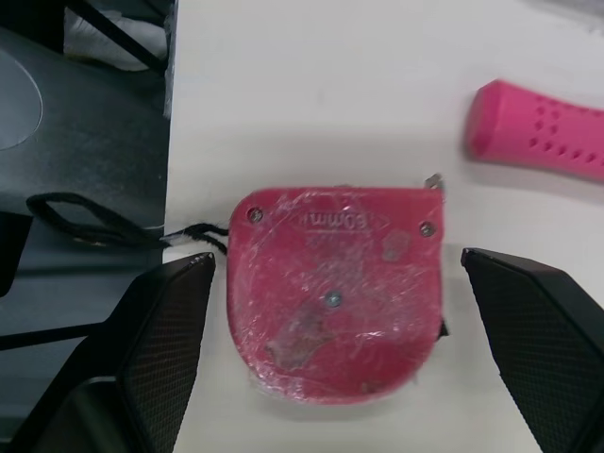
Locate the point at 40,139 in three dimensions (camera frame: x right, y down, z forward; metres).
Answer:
(-0.136, -0.045, 0.187)

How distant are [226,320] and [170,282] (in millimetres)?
34

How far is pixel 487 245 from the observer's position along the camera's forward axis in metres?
0.116

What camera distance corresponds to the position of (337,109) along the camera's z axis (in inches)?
4.76

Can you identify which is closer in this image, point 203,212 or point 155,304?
point 155,304

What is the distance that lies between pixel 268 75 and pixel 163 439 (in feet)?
0.346

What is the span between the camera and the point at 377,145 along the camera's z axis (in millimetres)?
119

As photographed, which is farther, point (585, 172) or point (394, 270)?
point (585, 172)

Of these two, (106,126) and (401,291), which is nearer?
(401,291)

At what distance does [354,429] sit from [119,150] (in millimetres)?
205

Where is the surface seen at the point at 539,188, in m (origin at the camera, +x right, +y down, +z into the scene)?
(0.078, -0.013, 0.121)

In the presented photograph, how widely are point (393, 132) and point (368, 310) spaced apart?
61mm

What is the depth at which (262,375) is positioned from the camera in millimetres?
89

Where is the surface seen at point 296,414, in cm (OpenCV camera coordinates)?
(-0.2, 5.1, 10.0)

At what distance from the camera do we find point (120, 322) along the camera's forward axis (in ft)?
0.207

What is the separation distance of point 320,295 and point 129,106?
0.683 ft

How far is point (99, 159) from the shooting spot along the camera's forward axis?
214 mm

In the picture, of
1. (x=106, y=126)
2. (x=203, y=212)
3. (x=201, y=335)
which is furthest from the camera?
(x=106, y=126)

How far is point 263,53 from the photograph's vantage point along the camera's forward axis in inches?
4.83

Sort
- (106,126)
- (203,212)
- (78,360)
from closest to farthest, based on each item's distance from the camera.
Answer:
(78,360) → (203,212) → (106,126)

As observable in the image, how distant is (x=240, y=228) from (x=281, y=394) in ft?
0.136

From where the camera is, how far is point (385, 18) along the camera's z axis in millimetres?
126

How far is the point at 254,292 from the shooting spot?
0.299 ft
